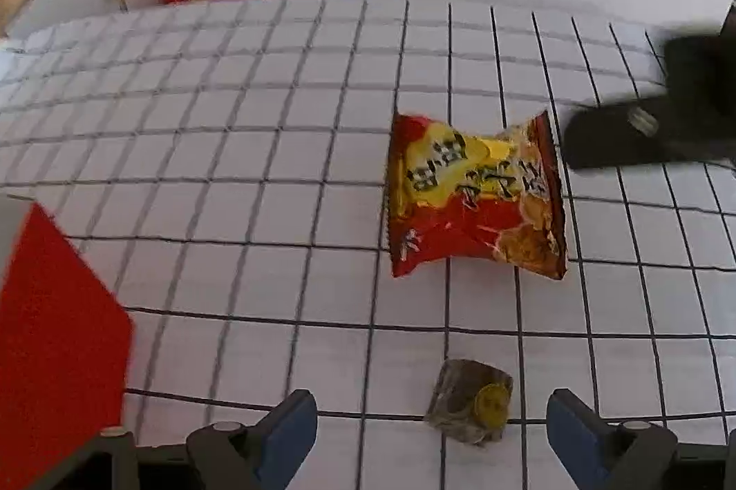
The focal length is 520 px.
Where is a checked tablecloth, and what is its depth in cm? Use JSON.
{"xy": [230, 126], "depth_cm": 33.0}
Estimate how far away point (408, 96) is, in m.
0.353
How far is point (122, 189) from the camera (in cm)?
29.8
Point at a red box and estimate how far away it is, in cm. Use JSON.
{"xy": [45, 360], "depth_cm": 15.8}
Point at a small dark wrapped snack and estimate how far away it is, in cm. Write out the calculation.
Position in the image: (470, 413)
Endpoints: (433, 390), (509, 415)
Size in the image = √((509 - 433)² + (415 - 390)²) = 80 px
Physical size ≈ 3.5 cm
Distance = focal length · physical size / size in the image = 520 · 3.5 / 80 = 22.8 cm
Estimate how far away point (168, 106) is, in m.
0.340
